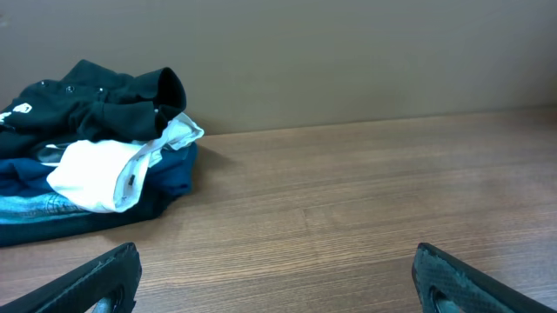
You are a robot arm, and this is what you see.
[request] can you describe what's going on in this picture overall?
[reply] a messy pile of fabric items, mostly dark with some white and blue, sits on the left side of a wooden surface. the rest of the surface is mostly empty, with a plain grey wall or panel behind it. two dark gripper fingers poke in at the bottom corners.
[request] Need the farther of the spot at column 269, row 49 and the spot at column 40, row 232 from the camera. Tell me briefly.
[reply] I'd go with the spot at column 269, row 49.
[request] What's the difference between how far the spot at column 507, row 151 is and how far the spot at column 100, row 189 is from the camera? [centimeters] Tell me briefly.
[reply] 20.3 cm, approximately.
[request] Taking 42 cm as the threshold, is the spot at column 526, row 269 beyond it from the camera? (Y/N)
[reply] N
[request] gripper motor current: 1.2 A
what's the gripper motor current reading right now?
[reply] the gripper motor current is 1.2 A.
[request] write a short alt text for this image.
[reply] a robot gripper's view of a small heap of dark, white and blue fabric on a wooden surface.
[request] Depth reading at the white garment at pixel column 96, row 169? [centimeters] Tell me briefly.
[reply] It's 31.7 cm away.
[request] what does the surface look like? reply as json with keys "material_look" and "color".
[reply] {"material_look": "wood grain", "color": "brown"}
